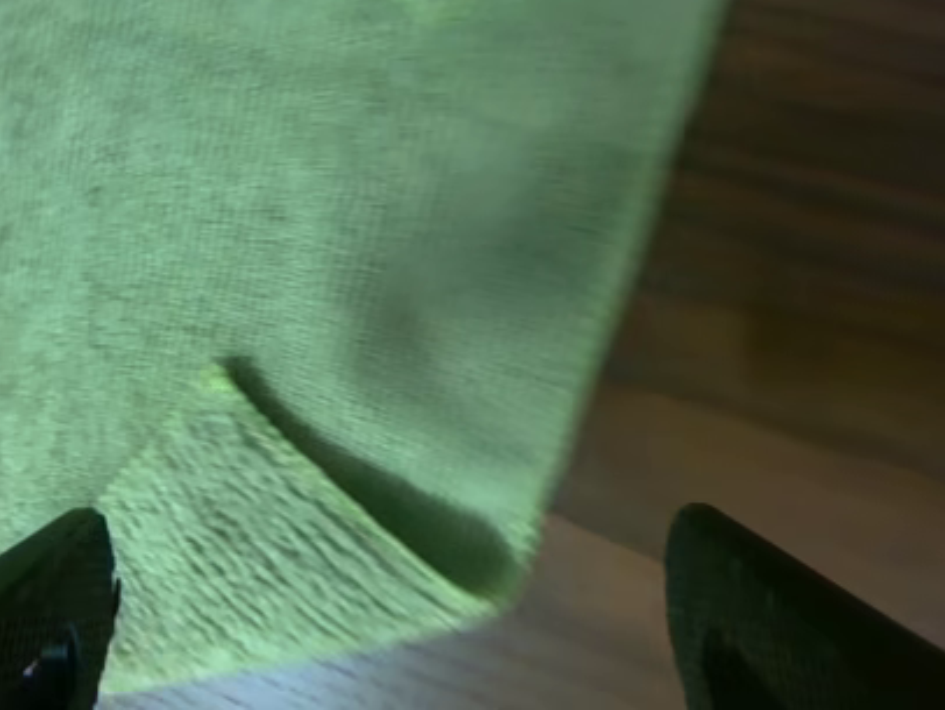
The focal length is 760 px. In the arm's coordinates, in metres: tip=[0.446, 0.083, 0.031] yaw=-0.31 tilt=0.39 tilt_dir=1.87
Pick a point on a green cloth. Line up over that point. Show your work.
Green cloth: at (157, 159)
Where the gripper would land: (434, 456)
Error right in the picture ≈ -0.053 m
Error up in the picture ≈ 0.052 m
Picture right, in the arm's axes = (cos(yaw), sin(yaw)) = (cos(-0.31), sin(-0.31)) = (0.952, -0.305)
Picture up, in the arm's axes = (-sin(yaw), cos(yaw)) = (0.305, 0.952)
Move = error right * picture right + error up * picture up = -0.053 * (0.952, -0.305) + 0.052 * (0.305, 0.952) = (-0.035, 0.066) m
Target = tip + move = (0.446, 0.083) + (-0.035, 0.066) = (0.411, 0.149) m
Distance to move = sqrt((-0.035)^2 + 0.066^2) = 0.075 m
Already lined up (within 0.02 m)? 0.075 >= 0.02, so no
